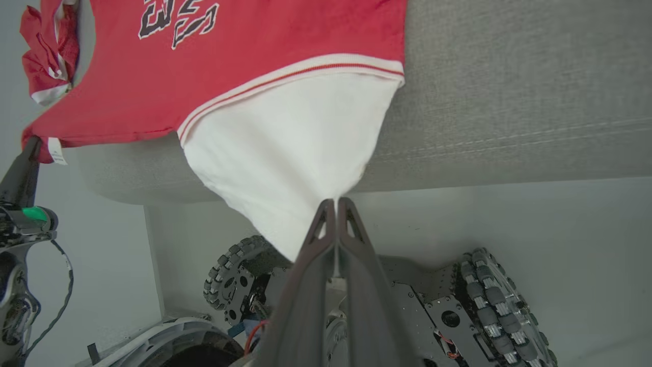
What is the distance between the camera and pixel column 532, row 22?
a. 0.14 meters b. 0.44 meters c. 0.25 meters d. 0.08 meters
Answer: a
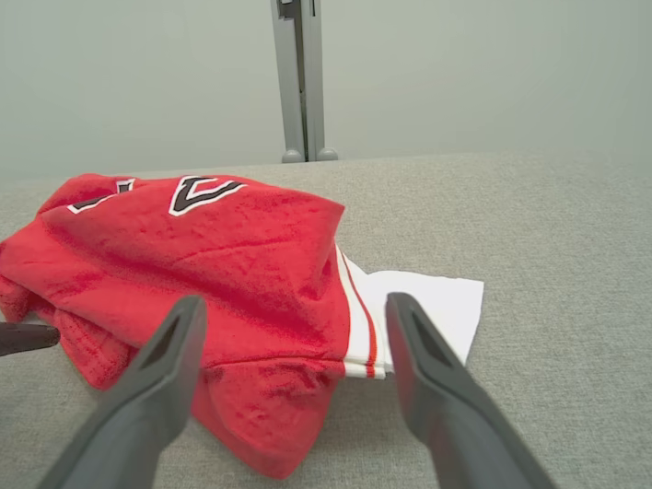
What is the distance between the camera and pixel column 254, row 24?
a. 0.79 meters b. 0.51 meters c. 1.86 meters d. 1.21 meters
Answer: a
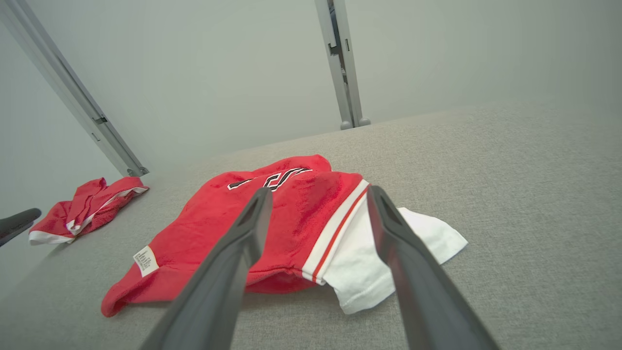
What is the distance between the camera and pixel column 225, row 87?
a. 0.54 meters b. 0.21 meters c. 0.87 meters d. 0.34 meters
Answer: c
